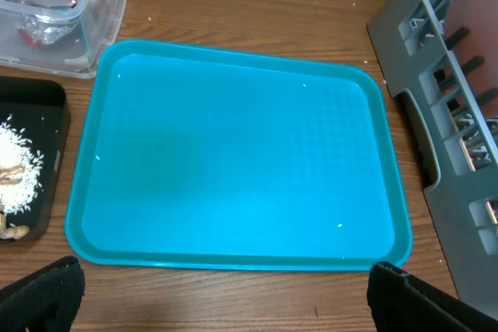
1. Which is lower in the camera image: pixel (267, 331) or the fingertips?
pixel (267, 331)
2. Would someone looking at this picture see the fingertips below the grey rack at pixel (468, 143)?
yes
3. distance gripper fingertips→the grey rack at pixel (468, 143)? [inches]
15.9
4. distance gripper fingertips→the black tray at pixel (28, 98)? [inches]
14.9
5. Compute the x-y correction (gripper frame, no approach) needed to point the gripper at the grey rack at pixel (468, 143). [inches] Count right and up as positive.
(11.7, -2.4)
